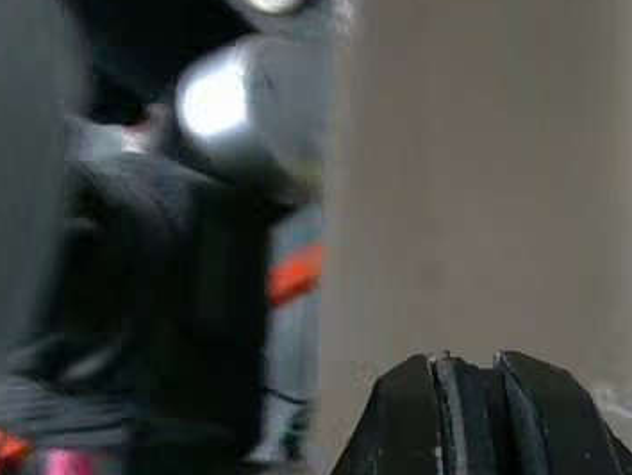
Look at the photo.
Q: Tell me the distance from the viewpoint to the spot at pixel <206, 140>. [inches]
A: 15.4 inches or so.
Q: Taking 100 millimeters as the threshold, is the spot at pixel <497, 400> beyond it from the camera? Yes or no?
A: no
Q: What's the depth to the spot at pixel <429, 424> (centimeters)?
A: That's 6.9 centimeters.
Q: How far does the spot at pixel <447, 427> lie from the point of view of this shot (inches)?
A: The camera is 2.7 inches from the spot at pixel <447, 427>.
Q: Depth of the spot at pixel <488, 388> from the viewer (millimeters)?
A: Looks like 75 millimeters.
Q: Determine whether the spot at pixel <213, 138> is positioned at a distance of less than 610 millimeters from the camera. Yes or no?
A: yes
